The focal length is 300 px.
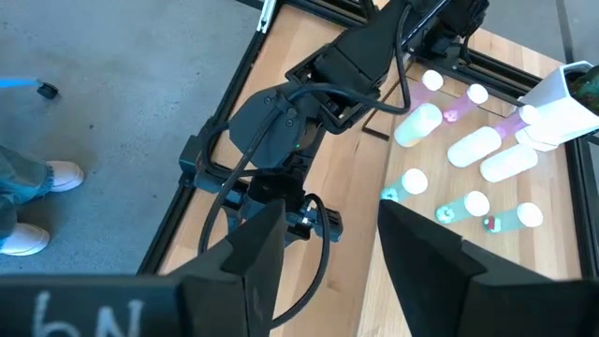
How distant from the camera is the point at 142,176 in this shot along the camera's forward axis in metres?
1.256

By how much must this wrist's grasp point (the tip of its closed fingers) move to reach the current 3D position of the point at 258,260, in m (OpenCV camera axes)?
(-0.020, 0.004, -0.036)

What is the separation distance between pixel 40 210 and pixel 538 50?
298.5 cm

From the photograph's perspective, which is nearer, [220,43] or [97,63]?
[97,63]

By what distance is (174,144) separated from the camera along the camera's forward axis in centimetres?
133.5

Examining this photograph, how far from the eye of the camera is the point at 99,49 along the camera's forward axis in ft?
4.745

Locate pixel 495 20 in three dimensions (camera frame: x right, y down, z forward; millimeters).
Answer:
(1393, -1034, 2113)

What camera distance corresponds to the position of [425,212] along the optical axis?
0.377 m

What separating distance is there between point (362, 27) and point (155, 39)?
5.048 ft

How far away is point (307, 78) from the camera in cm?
30.7

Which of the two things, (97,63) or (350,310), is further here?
(97,63)

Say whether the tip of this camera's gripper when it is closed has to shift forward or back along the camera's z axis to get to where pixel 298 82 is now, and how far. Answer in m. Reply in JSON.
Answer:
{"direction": "forward", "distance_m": 0.152}

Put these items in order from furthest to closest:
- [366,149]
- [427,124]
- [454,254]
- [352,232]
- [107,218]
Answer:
1. [107,218]
2. [366,149]
3. [352,232]
4. [427,124]
5. [454,254]

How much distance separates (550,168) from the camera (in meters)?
0.653

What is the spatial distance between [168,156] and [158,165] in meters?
0.053

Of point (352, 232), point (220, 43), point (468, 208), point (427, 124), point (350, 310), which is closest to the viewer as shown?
point (468, 208)

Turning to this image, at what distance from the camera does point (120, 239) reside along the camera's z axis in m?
1.148

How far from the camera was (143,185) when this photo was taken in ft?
4.075

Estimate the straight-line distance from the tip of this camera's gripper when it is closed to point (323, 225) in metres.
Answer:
0.242

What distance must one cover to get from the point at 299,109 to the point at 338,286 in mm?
313

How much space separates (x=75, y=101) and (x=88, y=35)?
15.11 inches

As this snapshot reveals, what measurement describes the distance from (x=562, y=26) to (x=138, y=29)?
290.4cm

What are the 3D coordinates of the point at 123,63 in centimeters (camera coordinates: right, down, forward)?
(-83.5, -49.8, 144.3)

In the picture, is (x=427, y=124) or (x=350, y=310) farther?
(x=350, y=310)

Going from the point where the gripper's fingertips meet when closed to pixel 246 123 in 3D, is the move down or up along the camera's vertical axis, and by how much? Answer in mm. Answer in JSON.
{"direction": "up", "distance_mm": 58}

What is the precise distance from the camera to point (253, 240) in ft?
0.251

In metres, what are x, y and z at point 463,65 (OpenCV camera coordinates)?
(0.379, -0.231, 0.688)
